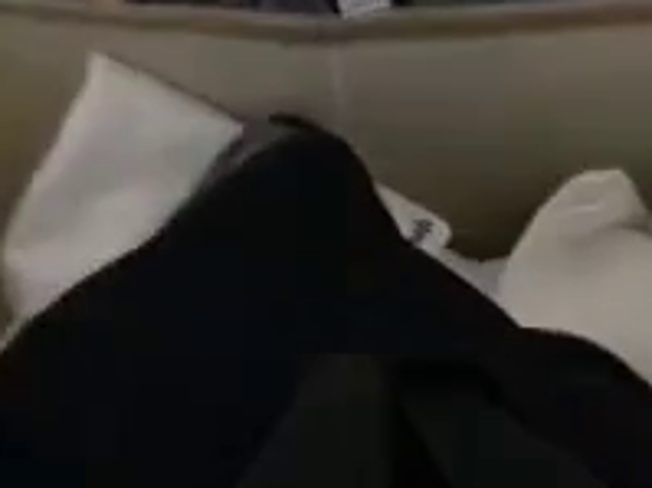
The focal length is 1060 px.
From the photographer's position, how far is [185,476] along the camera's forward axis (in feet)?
0.86

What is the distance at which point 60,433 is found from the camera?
27.2cm

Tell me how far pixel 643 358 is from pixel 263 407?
10.5 centimetres

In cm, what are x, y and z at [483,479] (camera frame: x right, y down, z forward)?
(1.1, 1.7, 7.7)

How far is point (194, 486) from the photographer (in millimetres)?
262

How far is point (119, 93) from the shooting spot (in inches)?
12.66

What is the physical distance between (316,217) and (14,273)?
0.12 m

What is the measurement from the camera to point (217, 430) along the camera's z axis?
266 mm

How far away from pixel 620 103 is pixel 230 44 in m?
0.12

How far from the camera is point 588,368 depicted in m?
0.25

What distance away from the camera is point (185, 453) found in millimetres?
265

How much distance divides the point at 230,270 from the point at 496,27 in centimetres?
9.8

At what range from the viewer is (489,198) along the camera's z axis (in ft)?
1.17

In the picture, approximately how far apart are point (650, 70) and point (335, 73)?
0.09 m

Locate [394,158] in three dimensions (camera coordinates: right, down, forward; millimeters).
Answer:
(22, -27, 341)

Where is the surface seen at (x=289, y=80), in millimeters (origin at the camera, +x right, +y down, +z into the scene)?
(-11, -49, 316)

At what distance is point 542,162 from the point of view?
0.34m

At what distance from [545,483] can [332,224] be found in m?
0.20
